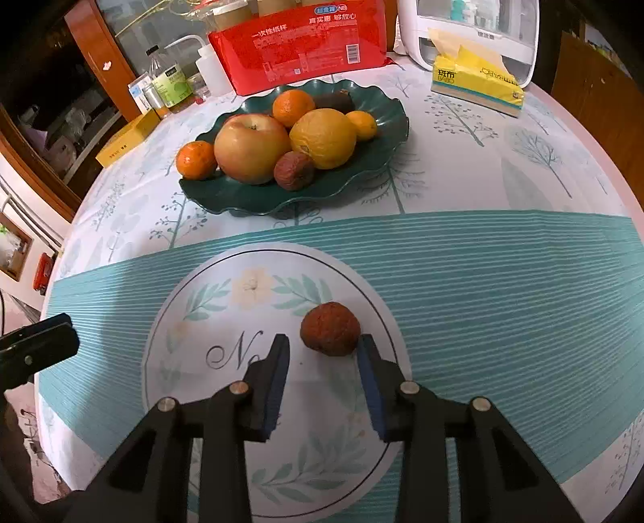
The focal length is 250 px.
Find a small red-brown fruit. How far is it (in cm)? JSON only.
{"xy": [329, 329], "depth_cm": 11.9}
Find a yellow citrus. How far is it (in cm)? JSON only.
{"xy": [325, 135], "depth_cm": 16.3}
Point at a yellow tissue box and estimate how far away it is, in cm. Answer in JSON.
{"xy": [135, 133], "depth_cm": 35.7}
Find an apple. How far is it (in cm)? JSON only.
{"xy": [251, 142], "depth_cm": 16.0}
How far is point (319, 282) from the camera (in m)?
0.160
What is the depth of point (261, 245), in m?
0.182
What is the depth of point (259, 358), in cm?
14.6
